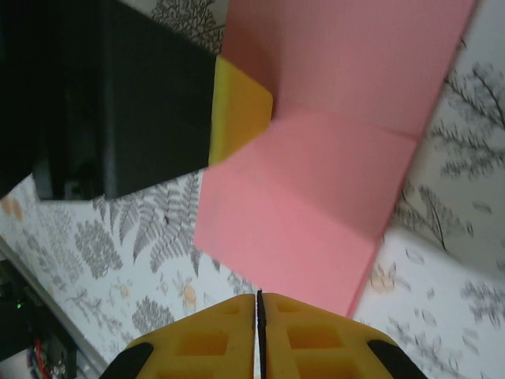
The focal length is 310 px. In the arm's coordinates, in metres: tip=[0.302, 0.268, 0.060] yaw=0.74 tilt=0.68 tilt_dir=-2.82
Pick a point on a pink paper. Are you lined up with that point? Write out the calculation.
Pink paper: pixel (295, 209)
Spot straight below the gripper: (325, 255)
Gap right in the image ≈ -0.014 m
Gap up in the image ≈ 0.018 m
Image right, in the arm's axes = (cos(yaw), sin(yaw)) = (cos(0.74), sin(0.74)) = (0.738, 0.674)
Image up, in the arm's axes = (-sin(yaw), cos(yaw)) = (-0.674, 0.738)
Move = gap right × image right + gap up × image up = -0.014 × (0.738, 0.674) + 0.018 × (-0.674, 0.738) = (-0.022, 0.004) m
Goal = tip + move = (0.302, 0.268) + (-0.022, 0.004) = (0.280, 0.272) m
Distance to move = √((-0.022)² + 0.004²) = 0.022 m
Lined up (within 0.02 m)? 0.022 ≥ 0.02, so no
